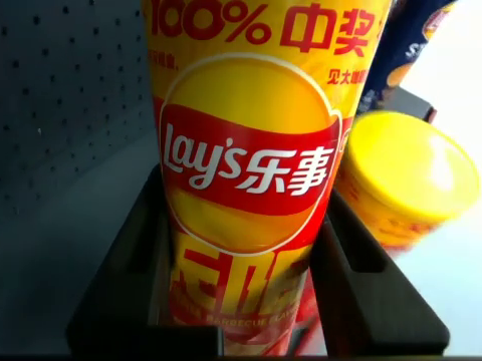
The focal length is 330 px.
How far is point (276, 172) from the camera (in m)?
0.080
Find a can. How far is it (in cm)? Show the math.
Position in the image: (407, 185)
Edge pixels: (360, 118), (442, 223)
Size in the image = sqrt((442 - 360)^2 + (223 - 118)^2) = 133 px
Physical size: about 6.7 cm
Distance from the camera = focal length * physical size / size in the image = 330 * 6.7 / 133 = 16.6 cm
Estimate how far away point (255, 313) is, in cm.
10.2
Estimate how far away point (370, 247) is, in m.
0.089
